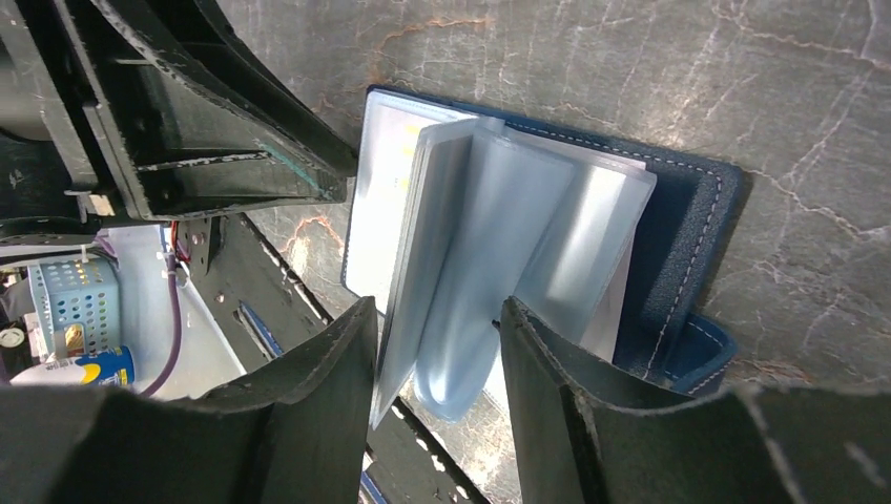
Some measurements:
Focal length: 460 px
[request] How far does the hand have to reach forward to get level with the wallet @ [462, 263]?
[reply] 0.012 m
